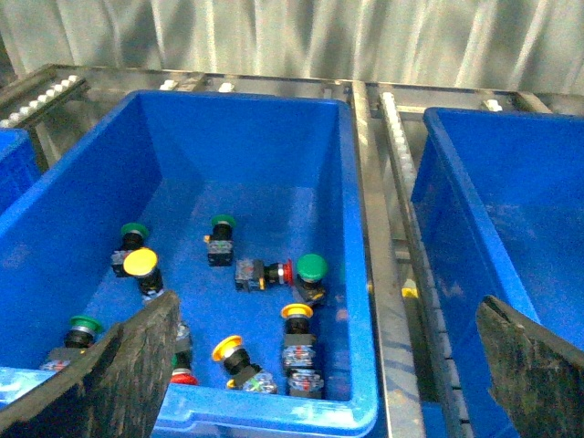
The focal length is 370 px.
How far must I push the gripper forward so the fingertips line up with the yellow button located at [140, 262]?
280 mm
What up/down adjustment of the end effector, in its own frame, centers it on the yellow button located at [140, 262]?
190 mm down
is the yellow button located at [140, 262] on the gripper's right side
no
